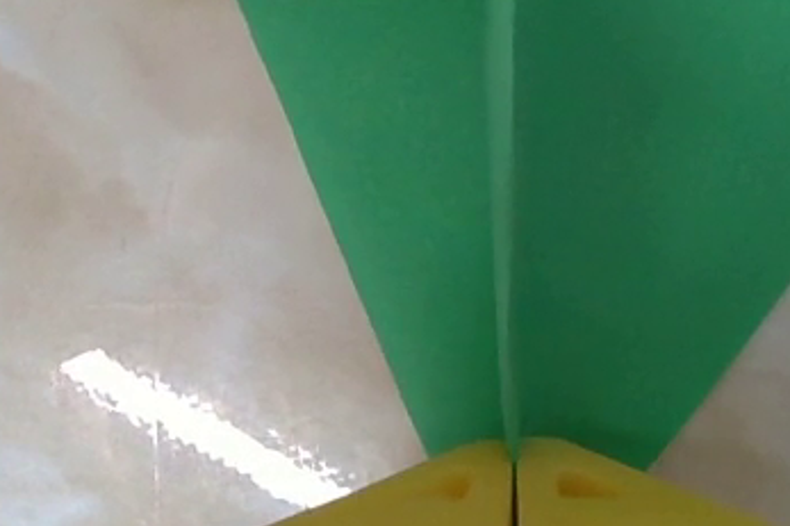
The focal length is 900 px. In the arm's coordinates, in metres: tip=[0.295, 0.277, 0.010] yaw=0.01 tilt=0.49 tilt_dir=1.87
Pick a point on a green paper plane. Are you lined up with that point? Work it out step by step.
Green paper plane: at (649, 44)
Where the gripper would land: (521, 476)
Error right in the picture ~ 0.013 m
Error up in the picture ~ 0.045 m
Picture right, in the arm's axes = (cos(yaw), sin(yaw)) = (cos(0.01), sin(0.01)) = (1.000, 0.010)
Picture up, in the arm's axes = (-sin(yaw), cos(yaw)) = (-0.010, 1.000)
Move = error right * picture right + error up * picture up = 0.013 * (1.000, 0.010) + 0.045 * (-0.010, 1.000) = (0.013, 0.045) m
New position = tip + move = (0.295, 0.277) + (0.013, 0.045) = (0.308, 0.322) m
Length of the move = sqrt(0.013**2 + 0.045**2) = 0.047 m
Lined up (within 0.02 m)? 0.047 >= 0.02, so no
